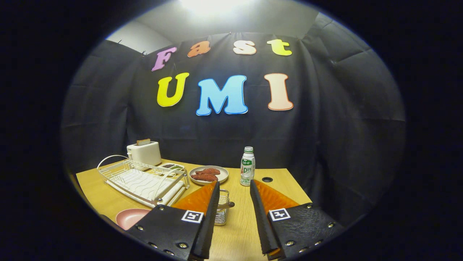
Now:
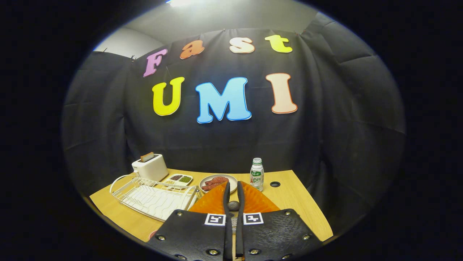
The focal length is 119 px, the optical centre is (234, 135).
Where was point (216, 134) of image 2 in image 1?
[213, 127]
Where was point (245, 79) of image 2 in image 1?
[244, 77]
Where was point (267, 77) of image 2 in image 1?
[265, 76]
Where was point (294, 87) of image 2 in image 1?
[291, 87]
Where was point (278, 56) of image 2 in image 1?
[278, 58]
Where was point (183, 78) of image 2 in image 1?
[188, 74]
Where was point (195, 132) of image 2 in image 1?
[193, 123]
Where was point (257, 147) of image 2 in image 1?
[251, 142]
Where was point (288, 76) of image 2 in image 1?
[285, 76]
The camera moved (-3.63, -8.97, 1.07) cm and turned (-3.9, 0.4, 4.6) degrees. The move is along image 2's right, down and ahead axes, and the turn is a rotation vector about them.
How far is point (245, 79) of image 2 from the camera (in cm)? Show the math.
Match in image 1: (244, 77)
Lens distortion: too large to triangulate
Depth ≈ 63.4 cm
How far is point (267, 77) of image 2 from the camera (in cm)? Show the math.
Match in image 1: (265, 76)
Lens distortion: too large to triangulate
Depth ≈ 61.5 cm
